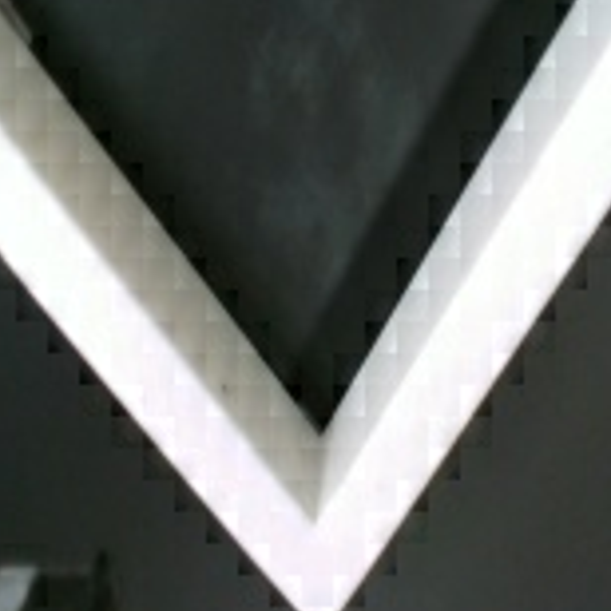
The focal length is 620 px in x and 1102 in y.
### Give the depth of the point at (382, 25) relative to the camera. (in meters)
0.191 meters

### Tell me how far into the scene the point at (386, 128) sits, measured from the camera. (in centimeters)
19.9 centimeters

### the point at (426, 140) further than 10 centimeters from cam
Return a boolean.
true

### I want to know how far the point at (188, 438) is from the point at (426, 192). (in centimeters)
8.8 centimeters

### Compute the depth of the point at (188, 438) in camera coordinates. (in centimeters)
19.9 centimeters

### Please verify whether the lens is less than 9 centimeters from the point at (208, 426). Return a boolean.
false

